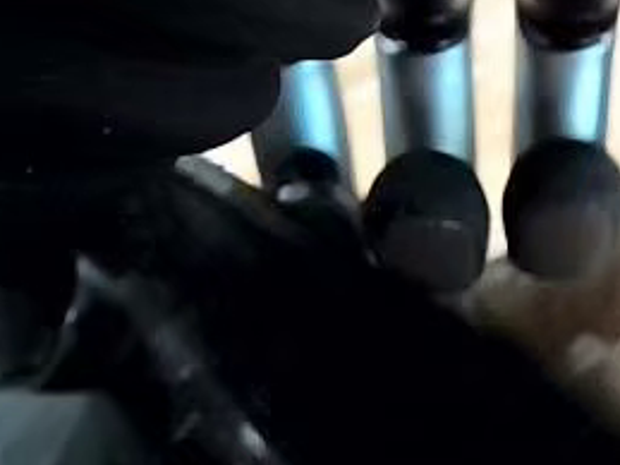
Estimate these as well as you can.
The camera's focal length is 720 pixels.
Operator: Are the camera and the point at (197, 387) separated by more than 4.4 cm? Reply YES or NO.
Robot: YES
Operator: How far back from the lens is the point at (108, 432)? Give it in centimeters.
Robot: Approximately 9.9 cm
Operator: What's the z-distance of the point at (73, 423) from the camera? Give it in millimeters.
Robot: Approximately 104 mm
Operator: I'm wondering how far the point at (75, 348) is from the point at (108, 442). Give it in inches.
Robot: Approximately 0.7 in
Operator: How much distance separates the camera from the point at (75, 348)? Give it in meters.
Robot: Approximately 0.086 m
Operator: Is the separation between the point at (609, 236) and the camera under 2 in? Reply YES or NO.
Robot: NO
